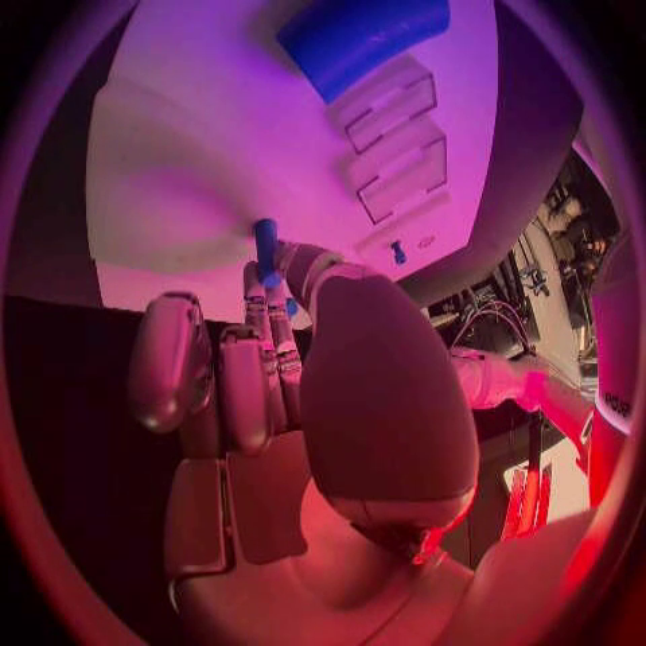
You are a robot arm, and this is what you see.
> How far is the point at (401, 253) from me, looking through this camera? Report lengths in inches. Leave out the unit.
7.3
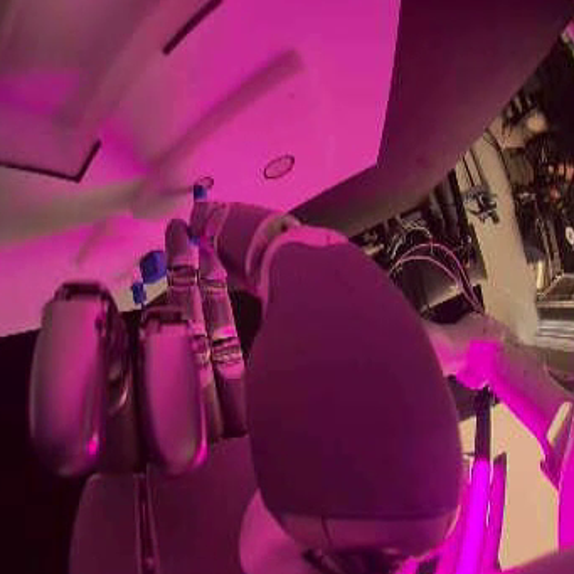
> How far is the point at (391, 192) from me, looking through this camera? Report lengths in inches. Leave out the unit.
13.9
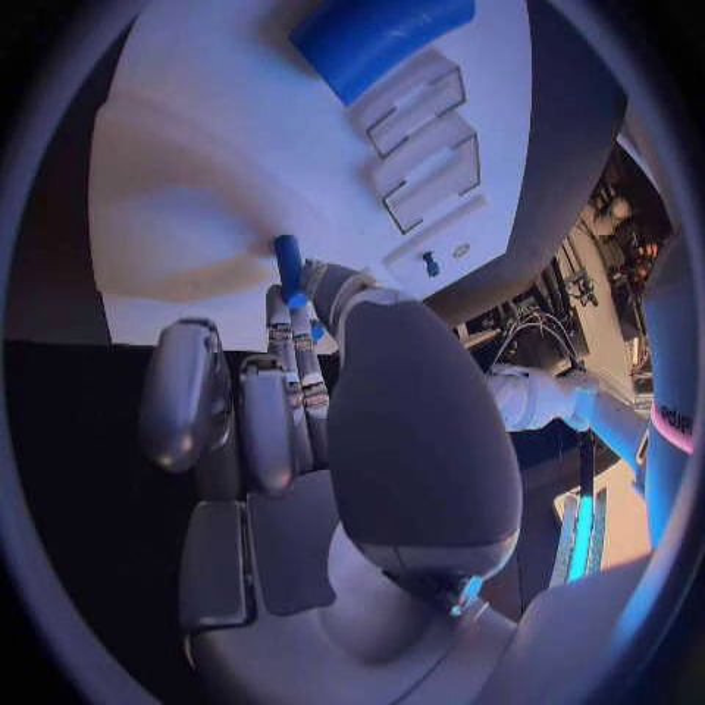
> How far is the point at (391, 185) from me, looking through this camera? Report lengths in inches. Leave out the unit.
4.0
